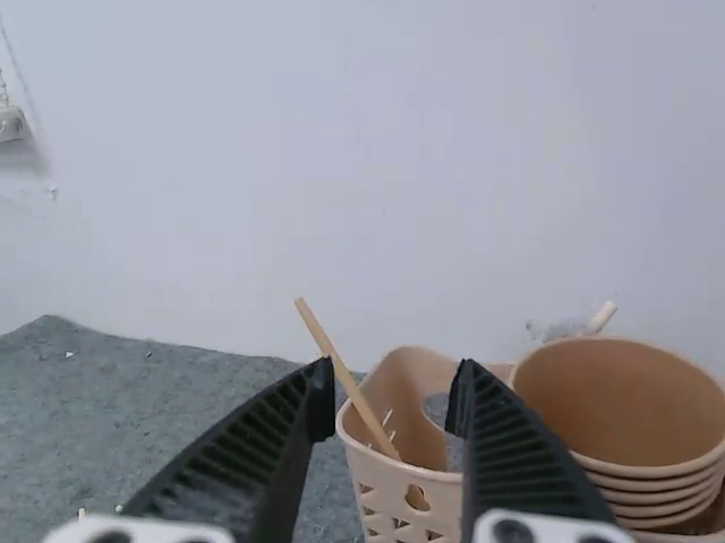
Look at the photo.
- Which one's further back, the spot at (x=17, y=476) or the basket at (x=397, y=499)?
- The spot at (x=17, y=476), it's more distant.
